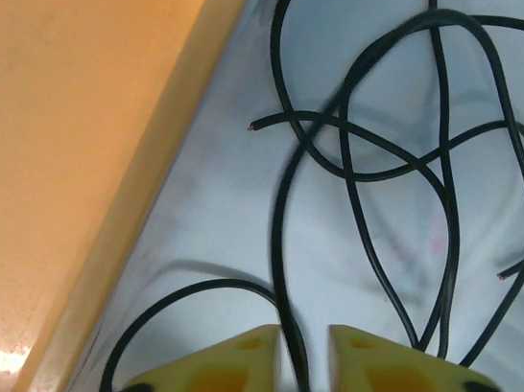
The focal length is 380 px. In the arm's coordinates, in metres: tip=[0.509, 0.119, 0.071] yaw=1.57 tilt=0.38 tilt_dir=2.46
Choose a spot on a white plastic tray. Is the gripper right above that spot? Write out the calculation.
White plastic tray: at (209, 215)
Going straight down, the gripper lands at: (272, 277)
Offset right in the picture: about -0.021 m
Offset up in the picture: about 0.024 m
Picture right, in the arm's axes = (cos(yaw), sin(yaw)) = (cos(1.57), sin(1.57)) = (0.001, 1.000)
Picture up, in the arm's axes = (-sin(yaw), cos(yaw)) = (-1.000, 0.001)
Move = offset right * picture right + offset up * picture up = -0.021 * (0.001, 1.000) + 0.024 * (-1.000, 0.001) = (-0.024, -0.021) m
Goal = tip + move = (0.509, 0.119) + (-0.024, -0.021) = (0.485, 0.098) m
Distance to move = sqrt((-0.024)^2 + (-0.021)^2) = 0.032 m
Lined up (within 0.02 m)? 0.032 >= 0.02, so no
